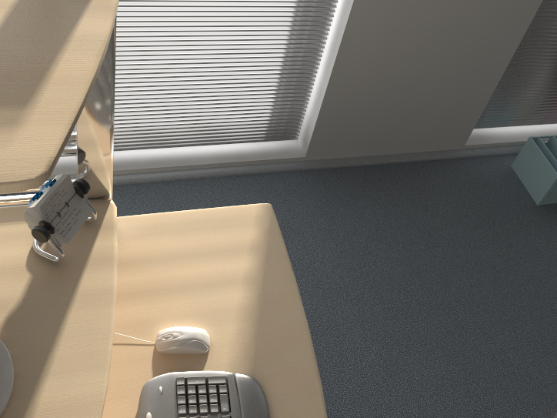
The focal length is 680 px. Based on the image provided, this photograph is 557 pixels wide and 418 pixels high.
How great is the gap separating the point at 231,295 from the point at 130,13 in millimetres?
1125

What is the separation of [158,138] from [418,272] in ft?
3.78

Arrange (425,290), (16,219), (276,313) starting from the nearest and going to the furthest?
(16,219), (276,313), (425,290)

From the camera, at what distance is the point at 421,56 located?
2.65 meters

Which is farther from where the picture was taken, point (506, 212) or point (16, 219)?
point (506, 212)

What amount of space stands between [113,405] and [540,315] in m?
1.87

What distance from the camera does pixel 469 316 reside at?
260 centimetres

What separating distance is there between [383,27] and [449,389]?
4.29 feet

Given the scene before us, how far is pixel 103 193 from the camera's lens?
4.86ft

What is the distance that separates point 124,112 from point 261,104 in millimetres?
537

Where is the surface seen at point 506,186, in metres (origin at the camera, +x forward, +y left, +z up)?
(3.12, -1.04, 0.10)

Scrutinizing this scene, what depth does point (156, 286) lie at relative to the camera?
156 centimetres

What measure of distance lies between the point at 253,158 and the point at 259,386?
1.53 metres

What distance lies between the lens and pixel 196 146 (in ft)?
9.30

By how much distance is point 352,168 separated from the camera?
118 inches

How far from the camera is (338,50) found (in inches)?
98.5

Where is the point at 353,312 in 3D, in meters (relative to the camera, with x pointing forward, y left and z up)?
(2.51, -0.27, -0.38)

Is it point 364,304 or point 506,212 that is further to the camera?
point 506,212

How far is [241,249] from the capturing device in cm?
167

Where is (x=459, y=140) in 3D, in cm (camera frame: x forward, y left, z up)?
(314, -83, 32)

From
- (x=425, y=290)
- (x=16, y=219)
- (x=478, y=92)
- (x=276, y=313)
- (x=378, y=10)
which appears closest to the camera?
(x=16, y=219)

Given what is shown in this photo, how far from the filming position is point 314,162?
294 centimetres
